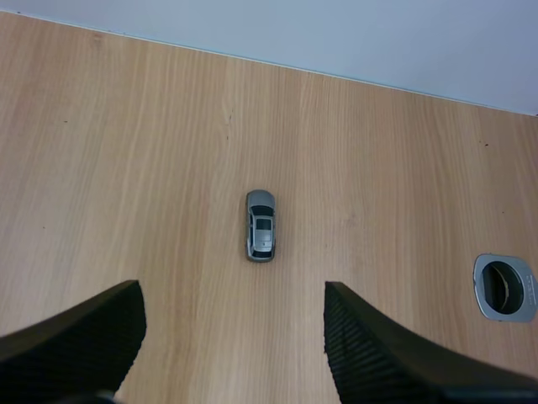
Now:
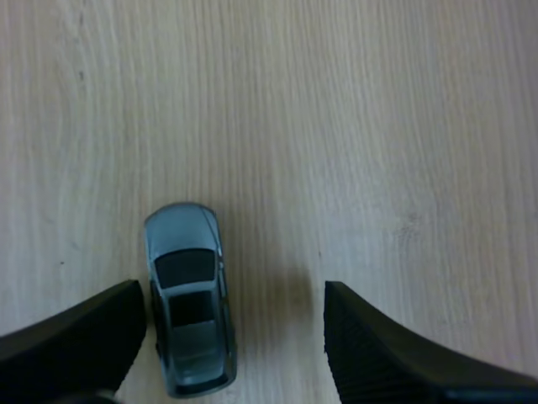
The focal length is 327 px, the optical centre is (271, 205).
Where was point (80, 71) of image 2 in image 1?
[227, 136]
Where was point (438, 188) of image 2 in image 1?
[365, 206]
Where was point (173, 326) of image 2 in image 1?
[256, 229]
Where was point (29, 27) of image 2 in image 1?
[212, 117]
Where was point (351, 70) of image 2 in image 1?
[333, 152]
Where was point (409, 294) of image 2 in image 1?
[348, 247]
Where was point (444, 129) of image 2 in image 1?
[371, 182]
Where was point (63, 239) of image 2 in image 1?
[211, 197]
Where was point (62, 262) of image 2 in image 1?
[210, 205]
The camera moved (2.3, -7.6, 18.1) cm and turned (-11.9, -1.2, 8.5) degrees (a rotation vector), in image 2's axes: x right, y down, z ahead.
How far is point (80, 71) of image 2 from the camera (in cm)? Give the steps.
Match in image 1: (227, 136)
Lens distortion: small
Without the rotation = (227, 136) rotated by (11.9, 1.2, -8.5) degrees = (216, 69)
Shift in x = 216 - 80 = 136 px
Pixels from centre = 216 - 271 = -55 px
Depth = (focal length * move right - pixels from centre * move ahead) / shift = (327 * 2.3 - (-55) * 18.1) / 136 = (752.1 - (-995.5)) / 136 = 1747.6 / 136 = 12.8 cm
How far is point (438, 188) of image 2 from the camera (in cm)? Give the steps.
Match in image 1: (365, 206)
Lens distortion: small
Without the rotation = (365, 206) rotated by (11.9, 1.2, -8.5) degrees = (369, 122)
Shift in x = 369 - 438 = -69 px
Pixels from centre = 369 - 271 = 98 px
Depth = (focal length * move right - pixels from centre * move ahead) / shift = (327 * 2.3 - 98 * 18.1) / (-69) = (752.1 - 1773.8) / (-69) = -1021.7 / (-69) = 14.8 cm
